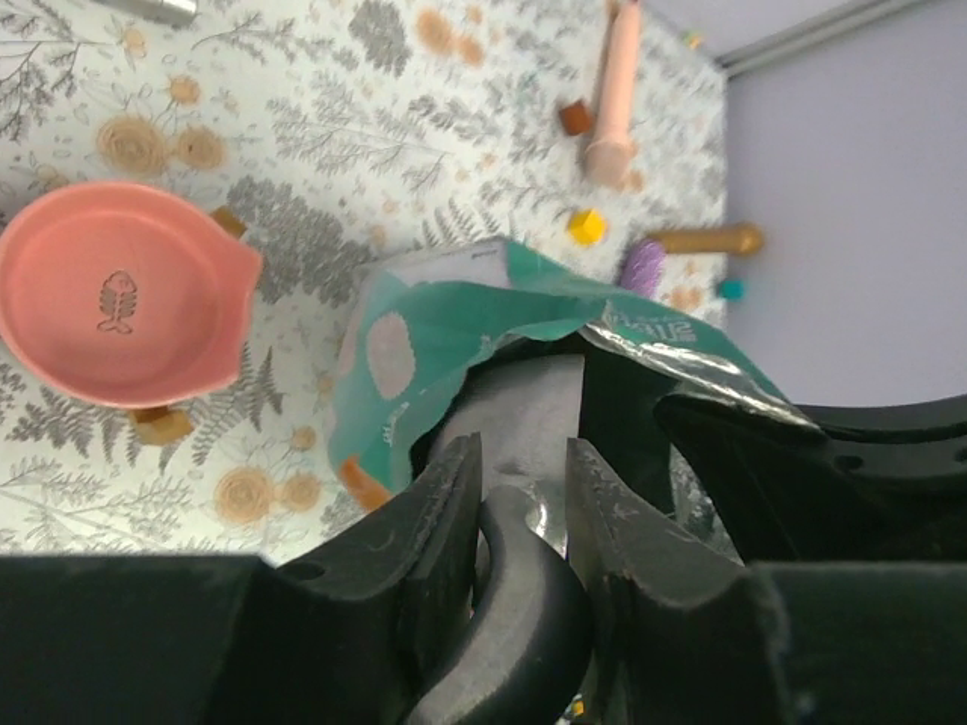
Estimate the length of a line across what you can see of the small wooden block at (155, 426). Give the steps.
Real span ≈ 3.4 cm
Opposite edges: (135, 429), (190, 422)
Span in pixels = √((190 - 135)² + (429 - 422)²) = 55 px
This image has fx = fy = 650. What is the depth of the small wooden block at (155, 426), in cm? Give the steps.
Distance from the camera = focal length × real span / span in pixels = 650 × 3.4 / 55 = 40.2 cm
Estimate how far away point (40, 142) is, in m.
0.38
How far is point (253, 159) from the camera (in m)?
0.46
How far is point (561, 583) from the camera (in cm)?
9.7
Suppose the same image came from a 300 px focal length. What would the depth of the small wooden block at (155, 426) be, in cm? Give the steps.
Distance from the camera = focal length × real span / span in pixels = 300 × 3.4 / 55 = 18.5 cm
